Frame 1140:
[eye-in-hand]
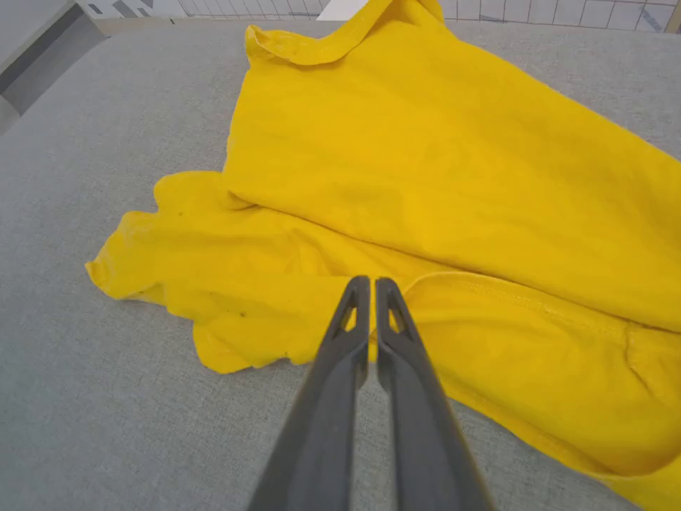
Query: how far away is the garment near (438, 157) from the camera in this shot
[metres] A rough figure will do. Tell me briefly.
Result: 0.22 metres or so.
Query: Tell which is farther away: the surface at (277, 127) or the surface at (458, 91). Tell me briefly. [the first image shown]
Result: The surface at (277, 127) is the farther one.
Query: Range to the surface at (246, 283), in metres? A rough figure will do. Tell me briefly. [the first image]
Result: I'd say 0.19 metres.
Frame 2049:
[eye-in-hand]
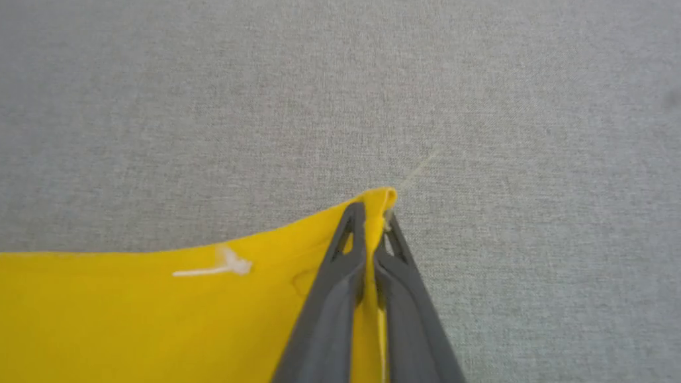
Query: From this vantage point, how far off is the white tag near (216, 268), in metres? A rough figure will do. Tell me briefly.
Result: The camera is 0.14 metres from the white tag near (216, 268).
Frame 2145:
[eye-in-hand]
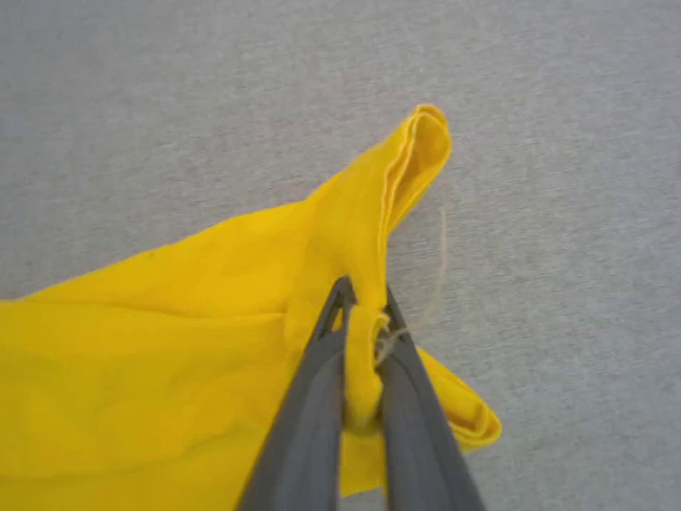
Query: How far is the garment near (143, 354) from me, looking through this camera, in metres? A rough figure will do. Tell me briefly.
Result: 0.13 metres or so.
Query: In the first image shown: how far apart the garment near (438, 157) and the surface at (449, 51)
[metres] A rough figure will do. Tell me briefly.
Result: Roughly 0.07 metres.
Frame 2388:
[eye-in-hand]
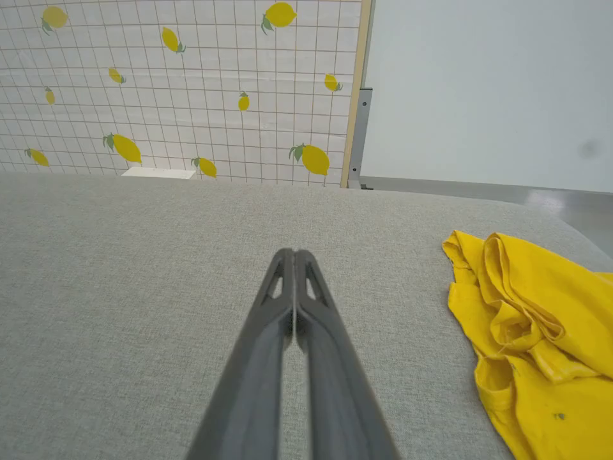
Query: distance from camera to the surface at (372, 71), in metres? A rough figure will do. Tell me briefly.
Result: About 0.95 metres from the camera.
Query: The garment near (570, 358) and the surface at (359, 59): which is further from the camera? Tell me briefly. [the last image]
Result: The surface at (359, 59) is farther.
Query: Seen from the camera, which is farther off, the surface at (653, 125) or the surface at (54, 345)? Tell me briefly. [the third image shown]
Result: The surface at (653, 125) is the more distant one.
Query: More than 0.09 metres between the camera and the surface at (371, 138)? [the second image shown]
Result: yes
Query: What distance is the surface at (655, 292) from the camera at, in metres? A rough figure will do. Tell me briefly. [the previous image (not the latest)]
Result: The surface at (655, 292) sits about 0.15 metres away.
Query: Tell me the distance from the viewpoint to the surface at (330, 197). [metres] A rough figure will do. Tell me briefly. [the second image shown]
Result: Its depth is about 0.15 metres.
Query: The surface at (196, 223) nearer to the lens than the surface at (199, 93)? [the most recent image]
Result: yes
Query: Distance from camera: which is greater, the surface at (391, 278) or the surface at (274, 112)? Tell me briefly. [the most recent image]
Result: The farther one is the surface at (274, 112).
